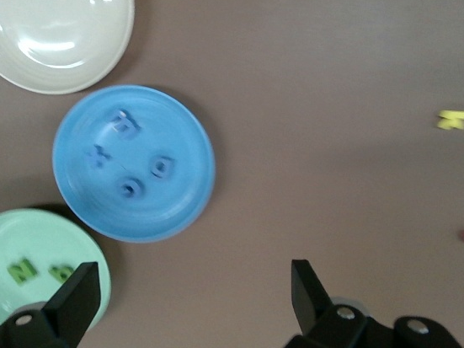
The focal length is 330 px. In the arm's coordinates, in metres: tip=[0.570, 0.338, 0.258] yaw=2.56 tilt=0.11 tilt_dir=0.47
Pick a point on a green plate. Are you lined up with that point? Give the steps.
Green plate: at (23, 253)
Spot straight below the gripper: (216, 150)
Error right in the picture ≈ -0.271 m
Error up in the picture ≈ -0.142 m
Picture right, in the arm's axes = (cos(yaw), sin(yaw)) = (cos(2.56), sin(2.56)) = (-0.836, 0.549)
Picture up, in the arm's axes = (-sin(yaw), cos(yaw)) = (-0.549, -0.836)
Move = error right * picture right + error up * picture up = -0.271 * (-0.836, 0.549) + (-0.142) * (-0.549, -0.836) = (0.305, -0.030) m
New position = tip + move = (0.570, 0.338) + (0.305, -0.030) = (0.875, 0.308) m
Length of the move = sqrt(0.305^2 + (-0.030)^2) = 0.306 m
Lined up (within 0.02 m)? 0.306 >= 0.02, so no
